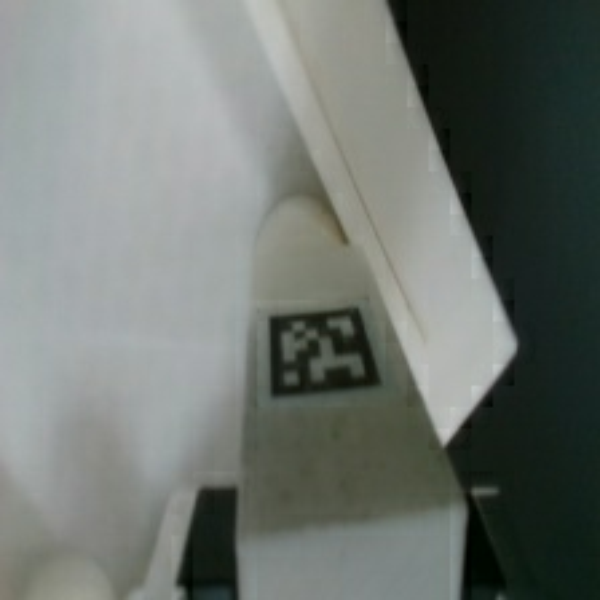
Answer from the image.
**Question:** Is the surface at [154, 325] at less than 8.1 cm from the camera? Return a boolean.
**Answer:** false

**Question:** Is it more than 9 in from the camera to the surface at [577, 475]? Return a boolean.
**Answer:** false

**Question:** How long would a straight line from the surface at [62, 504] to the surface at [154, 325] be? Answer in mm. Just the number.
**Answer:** 53

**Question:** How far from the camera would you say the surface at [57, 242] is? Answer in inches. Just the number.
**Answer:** 5.5

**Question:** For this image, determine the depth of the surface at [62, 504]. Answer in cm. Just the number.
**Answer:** 15.6

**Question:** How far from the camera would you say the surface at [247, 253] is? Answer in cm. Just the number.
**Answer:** 14.5

